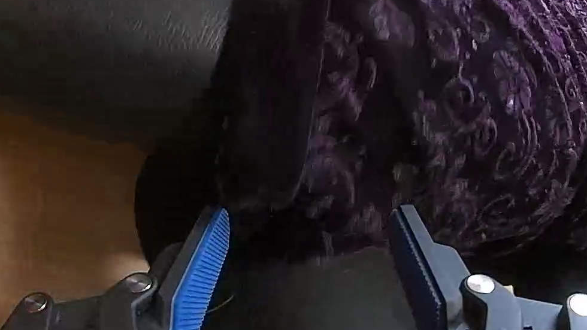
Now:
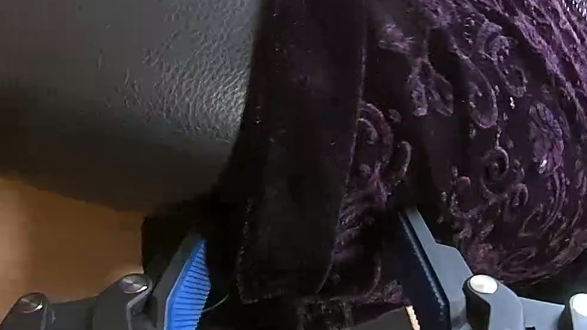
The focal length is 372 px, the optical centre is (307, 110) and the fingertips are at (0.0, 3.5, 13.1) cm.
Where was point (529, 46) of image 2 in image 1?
[493, 4]
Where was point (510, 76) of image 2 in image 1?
[472, 24]
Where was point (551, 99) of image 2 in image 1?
[516, 50]
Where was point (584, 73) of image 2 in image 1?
[554, 37]
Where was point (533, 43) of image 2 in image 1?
[498, 3]
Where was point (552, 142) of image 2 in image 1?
[518, 86]
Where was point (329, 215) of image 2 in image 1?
[300, 119]
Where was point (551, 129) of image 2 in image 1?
[516, 75]
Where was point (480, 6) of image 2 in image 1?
out of view
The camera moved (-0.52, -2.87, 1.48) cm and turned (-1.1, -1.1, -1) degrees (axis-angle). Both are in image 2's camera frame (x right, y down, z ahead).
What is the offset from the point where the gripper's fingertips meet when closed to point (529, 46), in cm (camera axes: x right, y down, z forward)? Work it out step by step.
Same point in image 1: (493, 4)
Lens distortion: too large to triangulate
Depth ~ 15.6 cm
Right of the camera ~ 10.8 cm
Down from the camera ~ -3.1 cm
From the fingertips = (right, down, depth) - fingertips = (10.8, -3.1, 15.6) - (0.0, 3.5, 13.1) = (10.8, -6.6, 2.5) cm
Would closing now pinch that exact spot? no
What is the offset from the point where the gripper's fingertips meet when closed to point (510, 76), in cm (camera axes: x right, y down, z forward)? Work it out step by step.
Same point in image 1: (472, 24)
Lens distortion: too large to triangulate
Depth ~ 13.8 cm
Right of the camera ~ 8.4 cm
Down from the camera ~ -1.4 cm
From the fingertips = (right, down, depth) - fingertips = (8.4, -1.4, 13.8) - (0.0, 3.5, 13.1) = (8.4, -4.9, 0.7) cm
Would closing now pinch that exact spot? no
